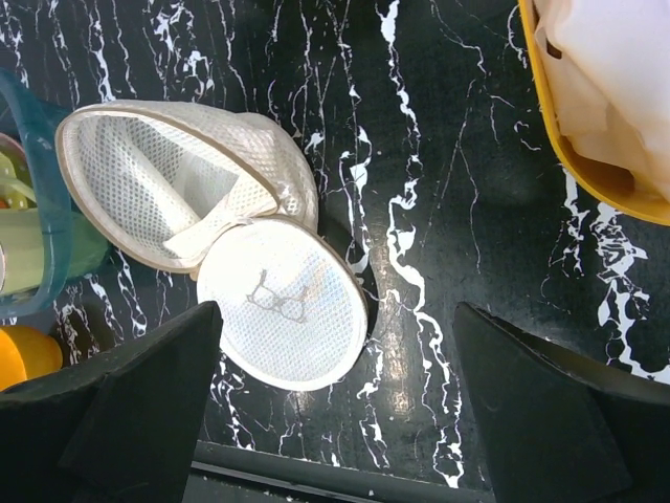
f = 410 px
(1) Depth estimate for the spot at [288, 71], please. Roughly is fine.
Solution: 0.34 m
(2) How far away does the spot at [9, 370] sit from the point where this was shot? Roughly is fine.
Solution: 0.52 m
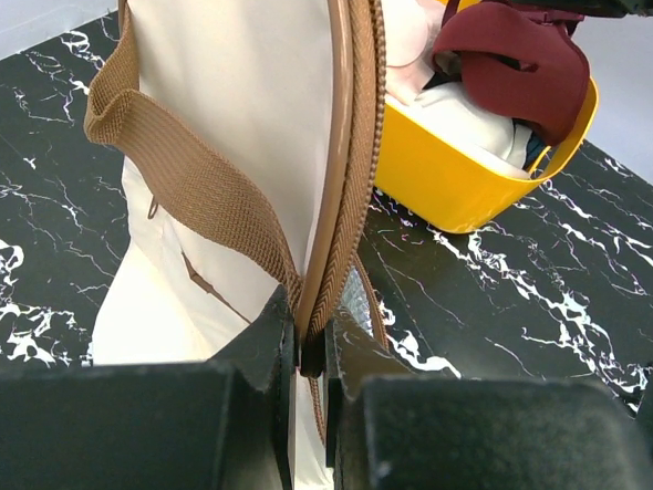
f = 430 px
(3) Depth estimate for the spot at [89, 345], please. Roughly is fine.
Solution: 0.33 m
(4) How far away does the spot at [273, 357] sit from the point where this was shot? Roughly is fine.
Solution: 0.09 m
